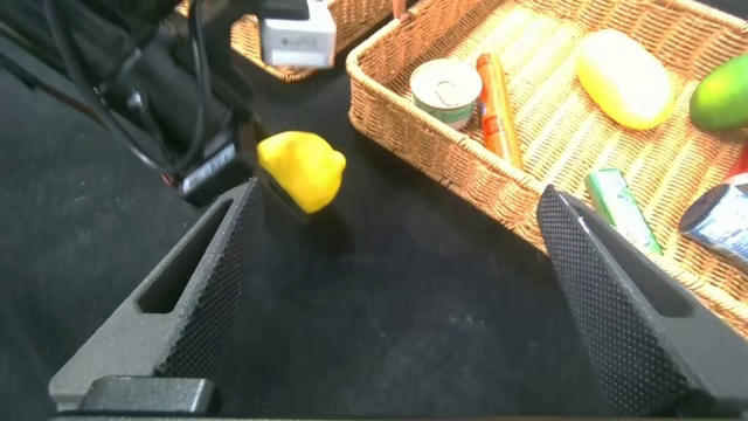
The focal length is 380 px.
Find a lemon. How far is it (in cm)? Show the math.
Location: (302, 170)
Edges: (275, 135), (336, 196)
Span in pixels = sqrt((336 - 275)**2 + (196 - 135)**2) = 86 px
Real span ~ 6.5 cm
Distance = focal length * real span / span in pixels = 380 * 6.5 / 86 = 28.7 cm
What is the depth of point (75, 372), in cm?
6.8
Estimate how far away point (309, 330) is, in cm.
28.7
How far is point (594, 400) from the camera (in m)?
0.258
